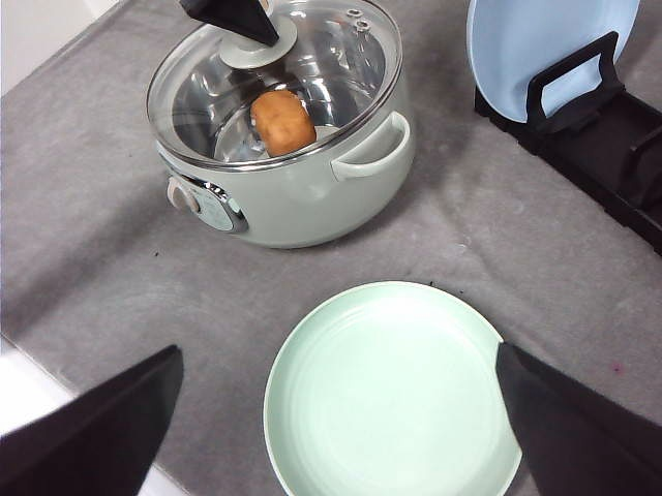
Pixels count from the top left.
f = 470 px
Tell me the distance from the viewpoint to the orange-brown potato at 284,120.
44.5 cm.
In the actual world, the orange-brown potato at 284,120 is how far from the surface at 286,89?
8.3 cm.
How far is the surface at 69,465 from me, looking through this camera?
7.9 cm.
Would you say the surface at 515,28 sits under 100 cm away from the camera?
Yes.
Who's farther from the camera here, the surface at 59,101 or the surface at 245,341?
The surface at 59,101.
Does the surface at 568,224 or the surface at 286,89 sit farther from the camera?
The surface at 286,89.
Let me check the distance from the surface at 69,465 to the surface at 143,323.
42.1 cm.
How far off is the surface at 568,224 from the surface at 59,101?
72.5 cm.
